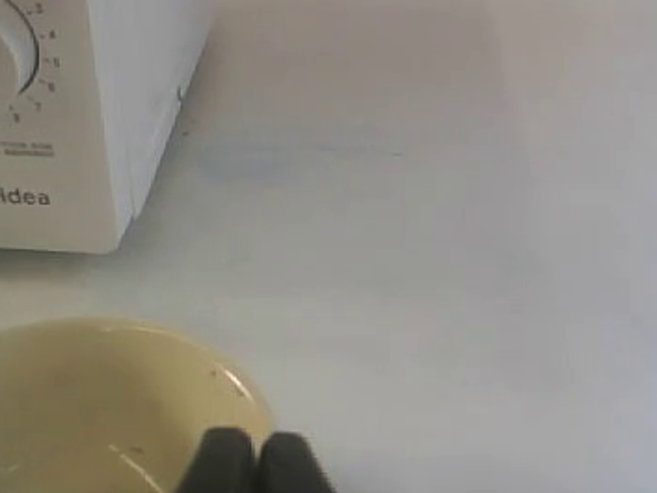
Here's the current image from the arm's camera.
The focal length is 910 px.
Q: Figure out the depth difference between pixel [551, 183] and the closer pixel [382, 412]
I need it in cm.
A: Approximately 13.4cm.
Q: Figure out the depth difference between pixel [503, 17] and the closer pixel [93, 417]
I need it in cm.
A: Approximately 34.7cm.
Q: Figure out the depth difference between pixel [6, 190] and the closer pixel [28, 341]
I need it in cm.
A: Approximately 7.7cm.
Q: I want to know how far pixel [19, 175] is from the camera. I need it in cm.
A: Looks like 36.2cm.
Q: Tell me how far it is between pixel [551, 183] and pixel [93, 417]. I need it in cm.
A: Best guess: 27.2cm.
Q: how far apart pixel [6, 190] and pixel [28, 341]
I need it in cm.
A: Best guess: 10.0cm.
